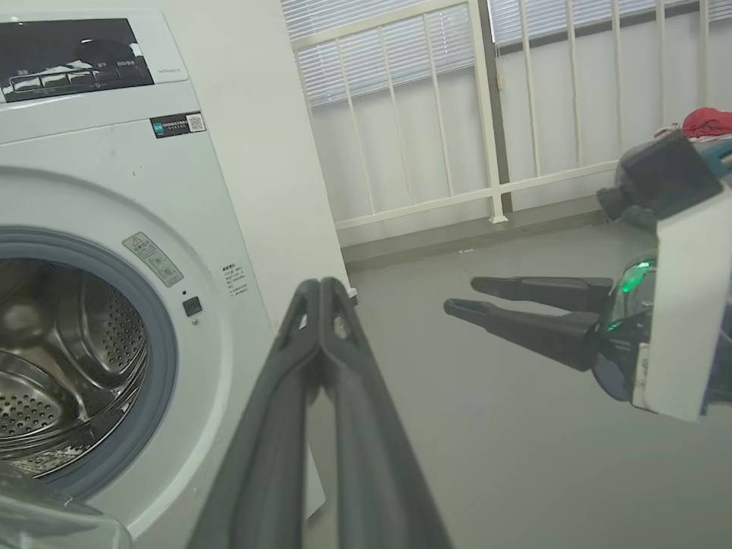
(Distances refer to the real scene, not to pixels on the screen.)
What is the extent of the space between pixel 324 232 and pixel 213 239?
2.904 feet

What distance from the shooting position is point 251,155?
3.686 ft

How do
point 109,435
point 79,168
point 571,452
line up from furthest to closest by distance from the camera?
point 571,452, point 109,435, point 79,168

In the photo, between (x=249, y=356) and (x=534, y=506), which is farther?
(x=534, y=506)

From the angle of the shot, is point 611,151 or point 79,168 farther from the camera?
point 611,151

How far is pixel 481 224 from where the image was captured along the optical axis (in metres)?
2.061

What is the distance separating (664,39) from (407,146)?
49.74 inches

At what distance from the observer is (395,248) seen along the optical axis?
1.927m

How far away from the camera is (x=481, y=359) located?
3.423 ft

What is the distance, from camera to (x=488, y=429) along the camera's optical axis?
0.819 meters

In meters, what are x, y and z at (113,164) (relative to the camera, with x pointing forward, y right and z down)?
(0.402, -0.292, -0.128)

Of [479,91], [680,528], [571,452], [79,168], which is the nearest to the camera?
[79,168]

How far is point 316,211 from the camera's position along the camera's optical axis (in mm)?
1333

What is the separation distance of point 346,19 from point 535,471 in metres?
1.751

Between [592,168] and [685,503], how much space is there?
5.692ft

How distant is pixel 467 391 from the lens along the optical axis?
3.080ft

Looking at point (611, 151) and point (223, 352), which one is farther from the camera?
point (611, 151)

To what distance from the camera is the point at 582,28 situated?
1.703 m

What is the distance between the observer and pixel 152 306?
1.527ft

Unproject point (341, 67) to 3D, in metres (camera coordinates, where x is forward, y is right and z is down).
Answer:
(1.739, -0.121, -0.991)

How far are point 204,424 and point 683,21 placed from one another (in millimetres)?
2453

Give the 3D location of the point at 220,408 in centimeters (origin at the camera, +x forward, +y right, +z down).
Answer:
(52.9, -21.1, 19.4)

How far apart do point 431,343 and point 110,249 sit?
0.918 metres
